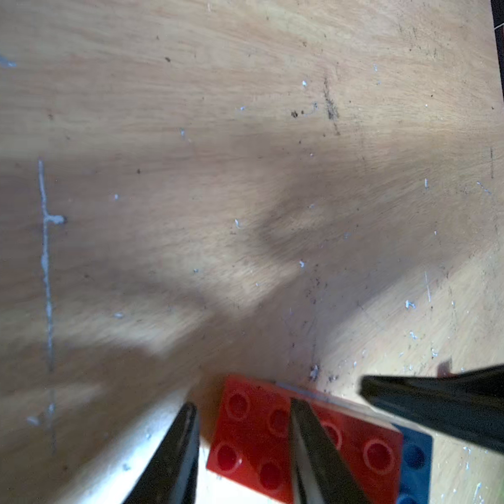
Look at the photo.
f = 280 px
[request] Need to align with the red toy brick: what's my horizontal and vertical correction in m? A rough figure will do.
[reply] Right: 0.00 meters and down: 0.02 meters.
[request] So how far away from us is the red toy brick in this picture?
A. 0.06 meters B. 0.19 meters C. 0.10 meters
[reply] C
